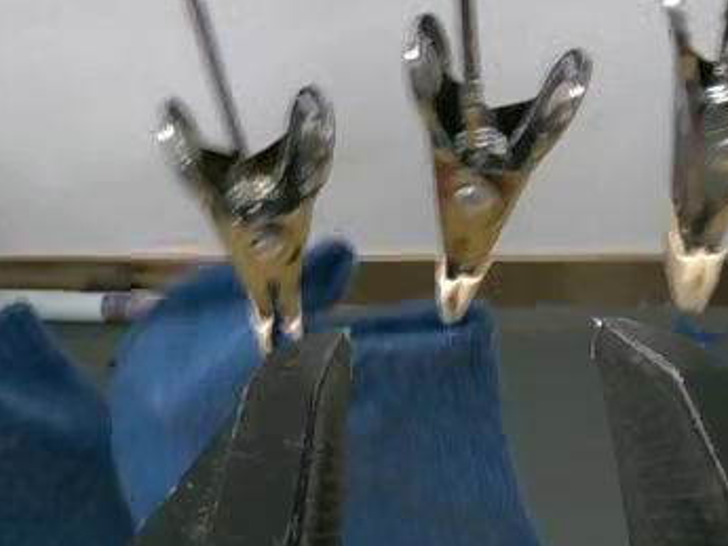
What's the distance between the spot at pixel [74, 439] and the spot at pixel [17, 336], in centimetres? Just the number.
3.4
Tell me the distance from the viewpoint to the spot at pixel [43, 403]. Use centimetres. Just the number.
23.6
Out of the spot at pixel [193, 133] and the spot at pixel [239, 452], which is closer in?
spot at pixel [239, 452]
